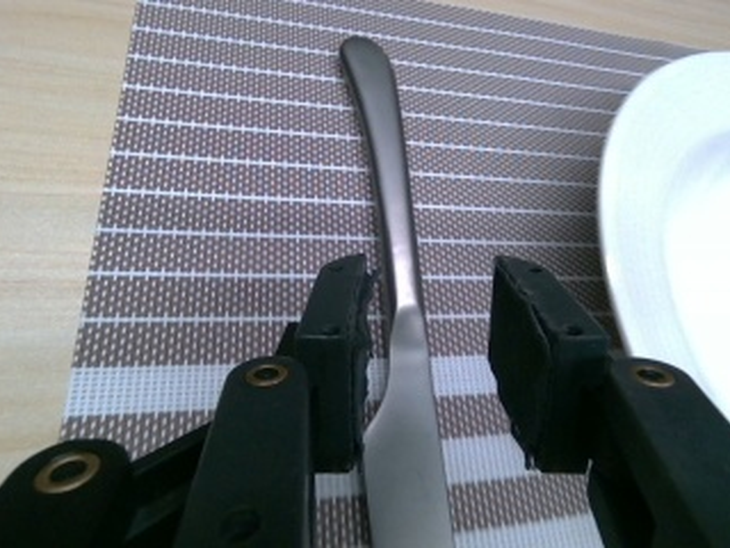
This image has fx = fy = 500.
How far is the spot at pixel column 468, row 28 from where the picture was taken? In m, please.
~0.205 m.
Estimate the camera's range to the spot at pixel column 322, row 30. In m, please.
~0.185 m.
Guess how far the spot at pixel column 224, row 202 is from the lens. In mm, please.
~148 mm.
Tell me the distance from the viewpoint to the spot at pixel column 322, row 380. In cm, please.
~7.6 cm.
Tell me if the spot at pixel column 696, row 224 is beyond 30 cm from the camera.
Nope.
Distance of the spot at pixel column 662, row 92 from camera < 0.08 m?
Nope.
